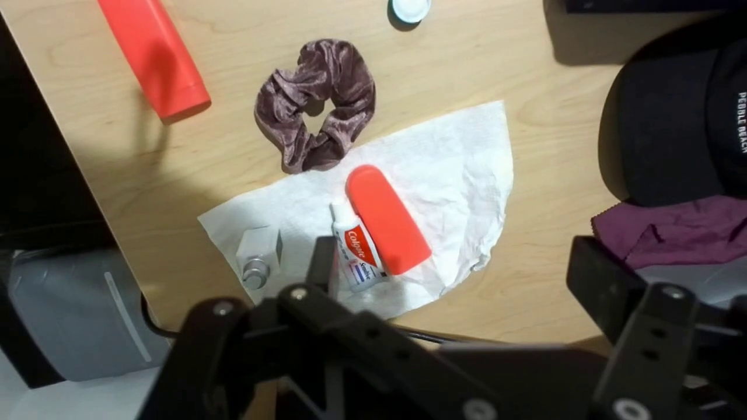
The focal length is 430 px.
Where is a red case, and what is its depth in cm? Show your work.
Pixel: (156, 54)
Edge pixels: (130, 65), (181, 39)
Apparent size = sqrt((181 - 130)^2 + (65 - 39)^2) = 57 px
True size: about 4.0 cm
Distance from the camera = focal length * true size / apparent size = 430 * 4.0 / 57 = 30.2 cm
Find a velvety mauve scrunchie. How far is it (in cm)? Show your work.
Pixel: (330, 74)
Edge pixels: (265, 135), (371, 76)
Apparent size = sqrt((371 - 265)^2 + (135 - 76)^2) = 121 px
True size: about 9.5 cm
Distance from the camera = focal length * true size / apparent size = 430 * 9.5 / 121 = 33.8 cm
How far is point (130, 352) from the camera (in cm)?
102.2
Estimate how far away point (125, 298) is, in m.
0.964
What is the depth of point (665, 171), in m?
0.386
